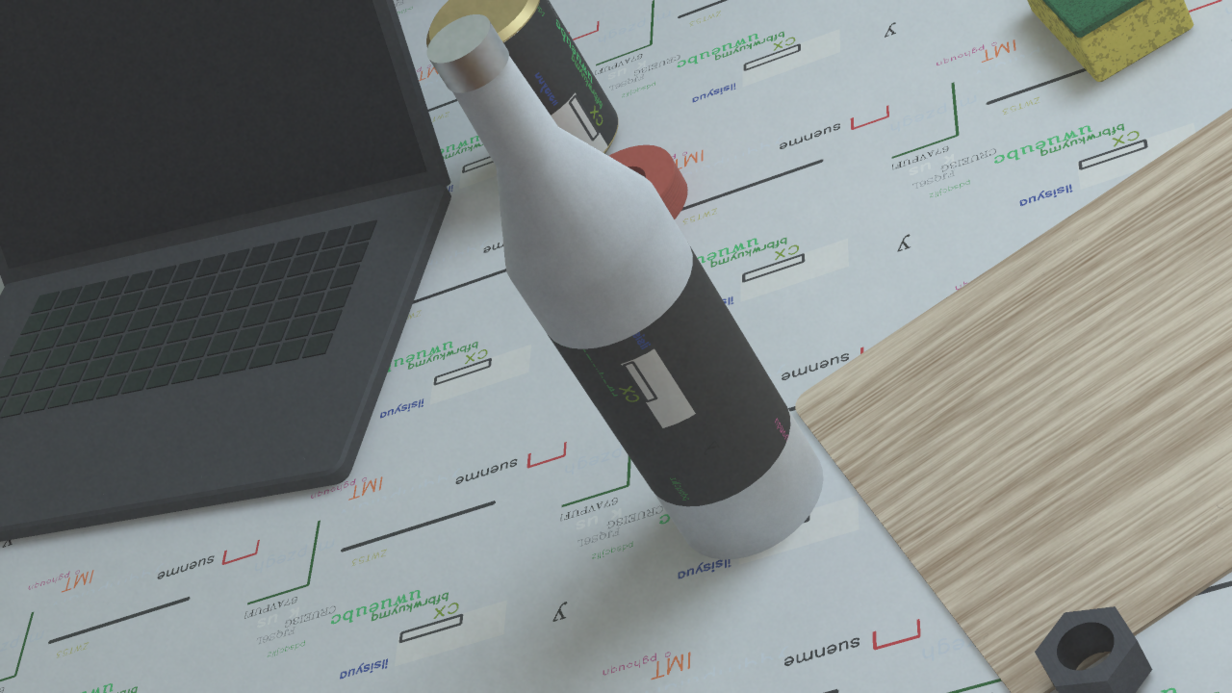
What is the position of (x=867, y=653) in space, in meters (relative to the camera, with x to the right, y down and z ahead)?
(0.112, 0.137, 1.153)

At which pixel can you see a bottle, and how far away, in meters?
[634, 315], 1.133 meters

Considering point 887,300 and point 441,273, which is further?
point 441,273

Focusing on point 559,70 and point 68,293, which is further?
point 68,293

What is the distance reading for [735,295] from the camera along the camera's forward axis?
4.508 ft

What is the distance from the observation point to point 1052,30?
1.399 meters

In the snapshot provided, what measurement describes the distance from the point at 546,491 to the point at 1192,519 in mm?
356

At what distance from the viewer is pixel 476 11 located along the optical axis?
1480 mm

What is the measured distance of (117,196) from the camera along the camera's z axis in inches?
65.09

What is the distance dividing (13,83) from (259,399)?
319 mm

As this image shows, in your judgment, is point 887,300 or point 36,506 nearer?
point 887,300

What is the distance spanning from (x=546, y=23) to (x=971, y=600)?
482 mm

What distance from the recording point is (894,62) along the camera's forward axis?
1455 mm

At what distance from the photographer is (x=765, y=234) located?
55.07 inches

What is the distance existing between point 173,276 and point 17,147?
14.7 centimetres

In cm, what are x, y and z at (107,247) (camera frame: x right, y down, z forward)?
(-32.9, -6.4, 167.0)

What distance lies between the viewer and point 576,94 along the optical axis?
1.492m

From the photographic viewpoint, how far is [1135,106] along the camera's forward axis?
1333mm
